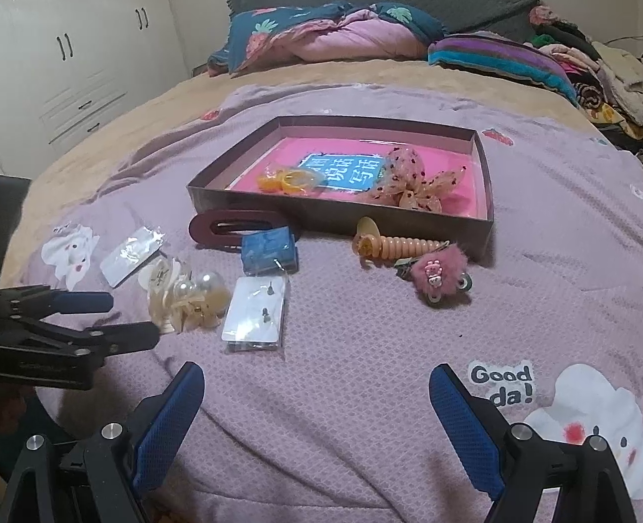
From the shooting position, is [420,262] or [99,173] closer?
[420,262]

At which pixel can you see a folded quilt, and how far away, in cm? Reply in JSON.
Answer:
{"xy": [319, 30], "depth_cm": 106.2}

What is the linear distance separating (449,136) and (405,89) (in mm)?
325

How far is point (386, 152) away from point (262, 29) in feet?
3.85

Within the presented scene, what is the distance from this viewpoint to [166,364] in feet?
0.65

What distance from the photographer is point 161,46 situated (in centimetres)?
196.7

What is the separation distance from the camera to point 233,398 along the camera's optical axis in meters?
0.18

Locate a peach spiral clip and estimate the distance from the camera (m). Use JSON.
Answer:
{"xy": [389, 246], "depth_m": 0.235}

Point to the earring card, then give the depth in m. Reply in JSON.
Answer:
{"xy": [257, 314], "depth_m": 0.212}

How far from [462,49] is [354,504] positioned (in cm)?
133.3

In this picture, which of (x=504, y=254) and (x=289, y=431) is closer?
(x=289, y=431)

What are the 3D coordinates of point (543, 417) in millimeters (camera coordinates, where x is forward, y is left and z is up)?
(136, -139, -93)

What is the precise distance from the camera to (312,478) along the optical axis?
0.455 ft

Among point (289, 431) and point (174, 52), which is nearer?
point (289, 431)

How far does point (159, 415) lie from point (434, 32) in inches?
58.87

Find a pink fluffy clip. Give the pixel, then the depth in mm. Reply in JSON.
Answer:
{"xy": [436, 272], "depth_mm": 199}

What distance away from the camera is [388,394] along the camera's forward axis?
0.549ft

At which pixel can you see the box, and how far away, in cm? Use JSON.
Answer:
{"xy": [319, 217], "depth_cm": 26.9}

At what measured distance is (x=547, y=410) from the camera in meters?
0.14

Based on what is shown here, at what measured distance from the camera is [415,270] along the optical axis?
21.3 cm

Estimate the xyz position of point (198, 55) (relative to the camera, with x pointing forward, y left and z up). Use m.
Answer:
(2.216, 1.120, 1.940)

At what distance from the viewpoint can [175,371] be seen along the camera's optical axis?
0.19 metres
